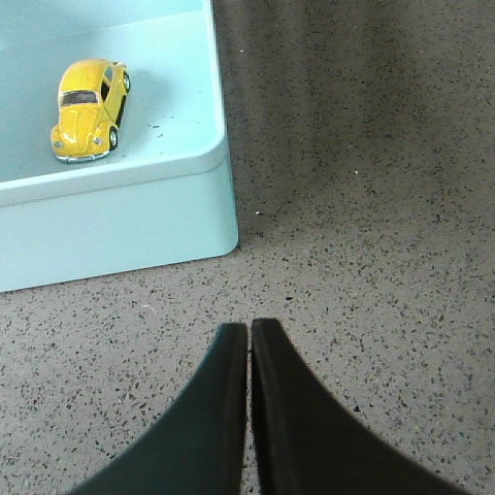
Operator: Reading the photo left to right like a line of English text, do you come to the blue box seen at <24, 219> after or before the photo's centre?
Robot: Before.
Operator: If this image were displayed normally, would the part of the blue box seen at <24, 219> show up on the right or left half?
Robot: Left.
